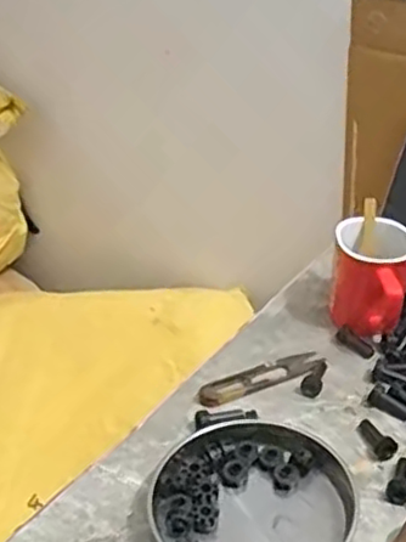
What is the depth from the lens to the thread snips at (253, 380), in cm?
63.5
